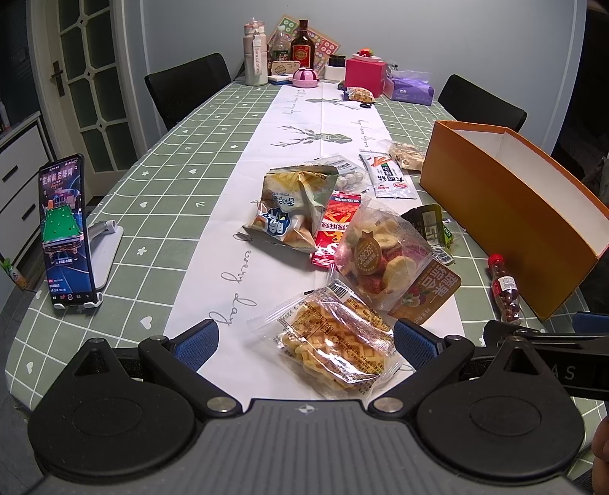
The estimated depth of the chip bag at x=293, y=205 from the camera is 0.299 m.
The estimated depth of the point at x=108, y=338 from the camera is 0.229 m.
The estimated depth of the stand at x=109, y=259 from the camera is 0.295 m.
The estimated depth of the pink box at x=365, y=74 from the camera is 0.758 m.
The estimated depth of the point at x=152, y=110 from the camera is 1.148 m.
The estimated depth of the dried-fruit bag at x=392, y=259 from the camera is 0.235 m.
